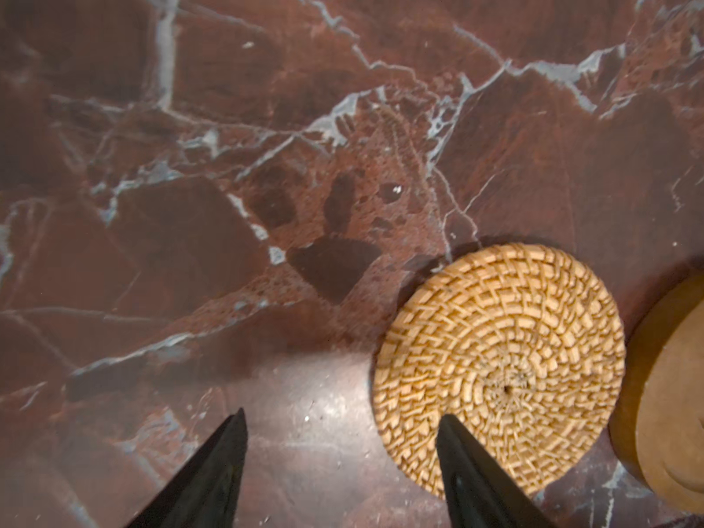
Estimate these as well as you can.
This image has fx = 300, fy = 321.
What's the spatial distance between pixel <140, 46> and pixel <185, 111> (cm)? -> approx. 2.0 cm
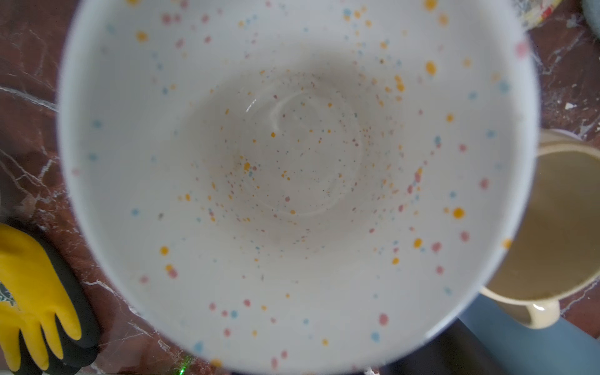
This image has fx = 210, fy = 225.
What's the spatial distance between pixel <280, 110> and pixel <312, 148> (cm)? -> approx. 2.8 cm
